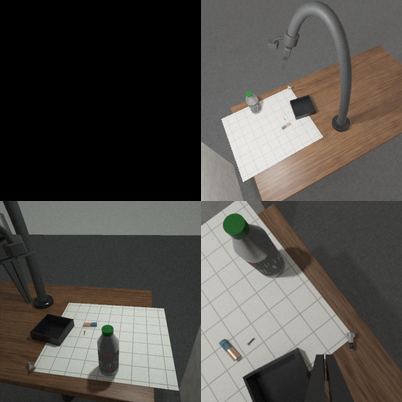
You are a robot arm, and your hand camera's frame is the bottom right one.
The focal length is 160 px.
three-part fingertip move to the bottle ... 100 millimeters left, 102 millimeters up, 138 millimeters forward
alignment offset from the tool axis to the tray ... 81 millimeters left, 153 millimeters down
the battery lateral offset from the gripper axis ... 185 millimeters left
Euclidean distance to the bolt at 351,339 from fingertips ... 210 millimeters
the battery along-axis offset from the fingertips ... 195 millimeters
TCP to the tray along tool axis ... 181 millimeters
